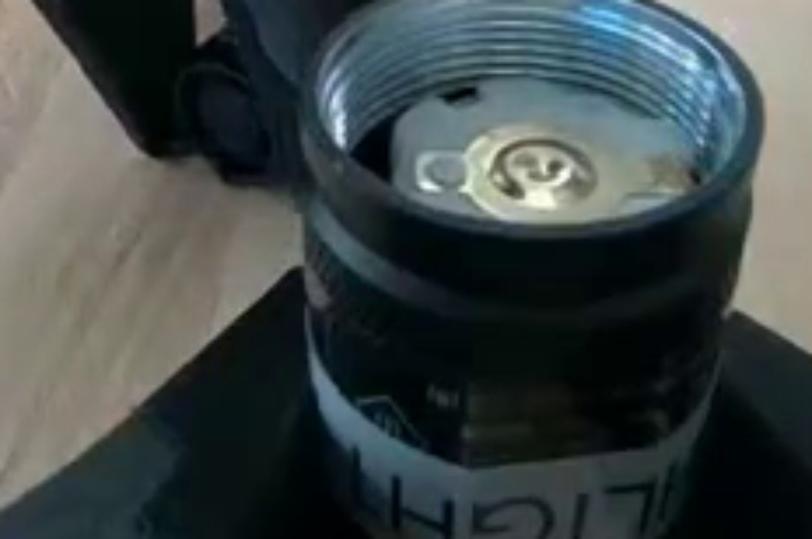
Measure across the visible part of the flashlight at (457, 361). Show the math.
Actual span ~ 2.6 cm
Edge pixels: (312, 363), (714, 358)
Span in pixels = sqrt((714 - 312)**2 + (363 - 358)**2) = 402 px
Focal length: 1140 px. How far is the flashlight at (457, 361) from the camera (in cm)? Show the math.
Distance from the camera = focal length * actual span / span in pixels = 1140 * 2.6 / 402 = 7.4 cm
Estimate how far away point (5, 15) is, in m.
0.26
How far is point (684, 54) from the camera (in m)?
0.08
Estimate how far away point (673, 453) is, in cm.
7.5
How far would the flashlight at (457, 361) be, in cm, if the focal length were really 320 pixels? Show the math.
Distance from the camera = focal length * actual span / span in pixels = 320 * 2.6 / 402 = 2.1 cm
